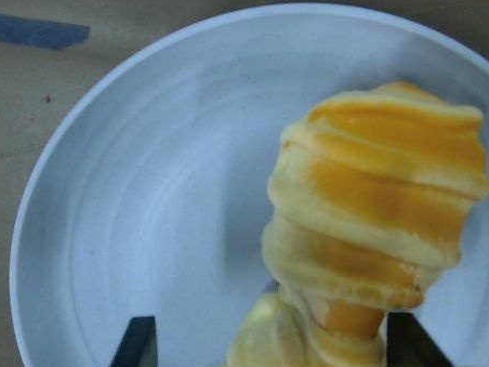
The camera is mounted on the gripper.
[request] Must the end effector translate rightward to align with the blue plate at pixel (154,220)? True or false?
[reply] False
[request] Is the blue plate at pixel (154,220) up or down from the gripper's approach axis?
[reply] up
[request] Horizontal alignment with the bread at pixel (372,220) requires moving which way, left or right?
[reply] right
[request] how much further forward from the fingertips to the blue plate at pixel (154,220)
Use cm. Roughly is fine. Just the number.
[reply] 4
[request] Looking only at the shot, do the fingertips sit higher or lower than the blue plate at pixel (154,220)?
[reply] Lower
